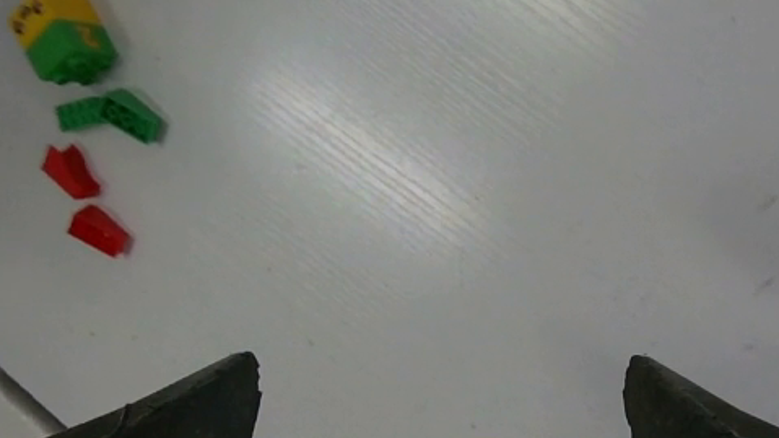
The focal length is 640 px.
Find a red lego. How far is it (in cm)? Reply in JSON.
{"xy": [93, 227], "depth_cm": 39.0}
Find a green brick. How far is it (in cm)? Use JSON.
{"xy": [70, 49], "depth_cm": 34.4}
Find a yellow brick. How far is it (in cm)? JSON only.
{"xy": [46, 4], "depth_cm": 34.1}
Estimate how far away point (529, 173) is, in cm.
30.4
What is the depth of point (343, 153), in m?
0.34
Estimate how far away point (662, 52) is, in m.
0.27
